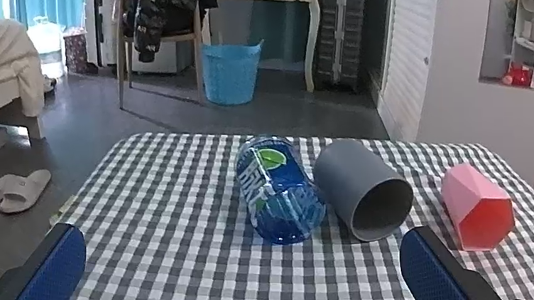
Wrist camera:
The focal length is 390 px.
Would you need to subtract from the pink hexagonal cup's x-coordinate to reach the centre's x?
1: no 2: yes
Answer: 2
Suppose the blue bottle @ x=285, y=205 stays put and the pink hexagonal cup gets nudged toward it. Seen from the camera, does the pink hexagonal cup slide left or right?
1: right 2: left
Answer: 2
